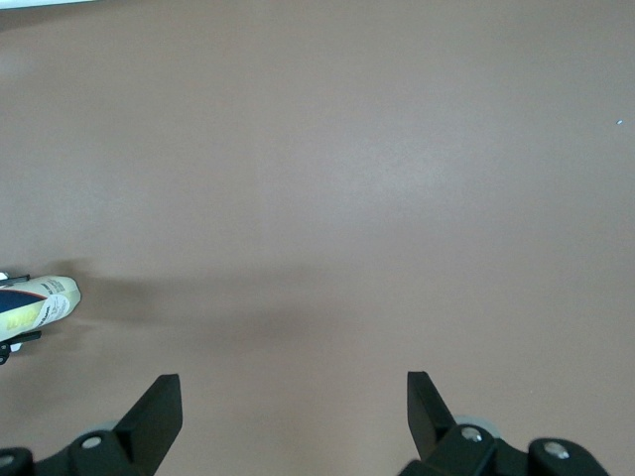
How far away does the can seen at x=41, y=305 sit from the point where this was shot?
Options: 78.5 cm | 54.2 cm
54.2 cm
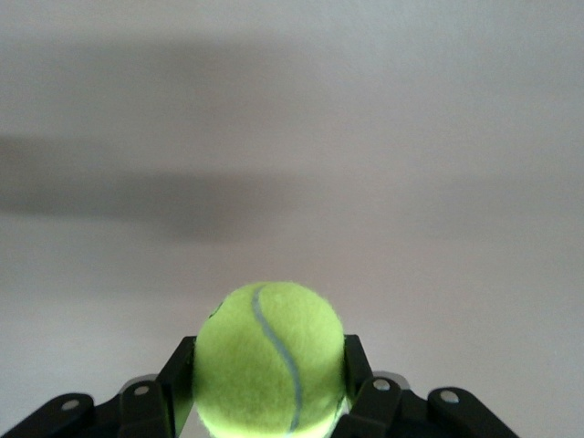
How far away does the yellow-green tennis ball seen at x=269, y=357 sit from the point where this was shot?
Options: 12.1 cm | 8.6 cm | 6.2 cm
12.1 cm
